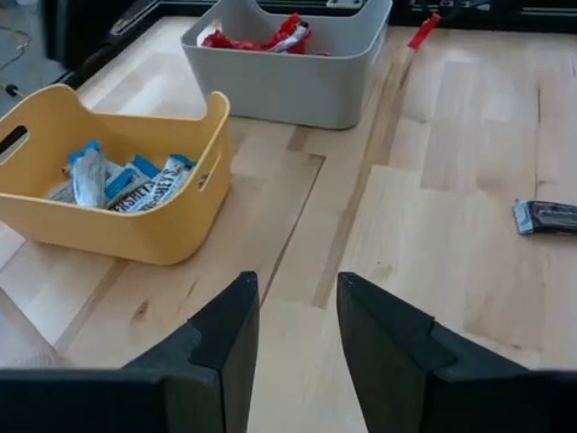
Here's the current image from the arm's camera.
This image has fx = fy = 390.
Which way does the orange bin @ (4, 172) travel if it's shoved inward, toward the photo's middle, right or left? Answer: right
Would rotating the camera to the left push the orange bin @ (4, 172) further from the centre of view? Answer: no
